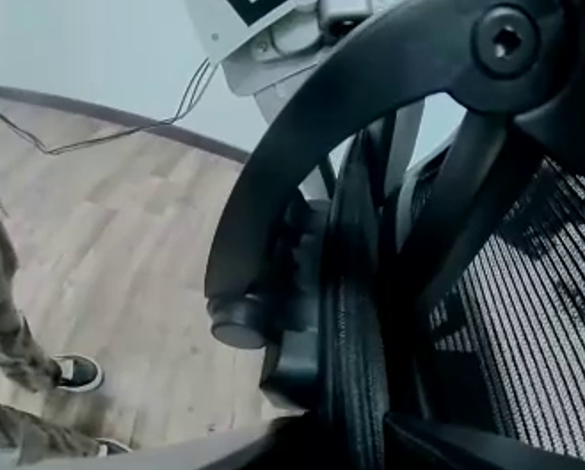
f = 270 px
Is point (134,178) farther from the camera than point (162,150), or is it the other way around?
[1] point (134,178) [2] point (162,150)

2

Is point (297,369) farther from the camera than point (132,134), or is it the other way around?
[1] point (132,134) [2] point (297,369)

1

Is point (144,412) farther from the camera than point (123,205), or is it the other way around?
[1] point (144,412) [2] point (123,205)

2

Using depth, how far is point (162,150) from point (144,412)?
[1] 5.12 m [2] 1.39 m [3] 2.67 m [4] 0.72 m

2

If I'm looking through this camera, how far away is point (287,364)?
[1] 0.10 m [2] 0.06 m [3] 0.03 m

1

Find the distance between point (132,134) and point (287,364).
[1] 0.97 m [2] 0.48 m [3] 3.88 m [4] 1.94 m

4

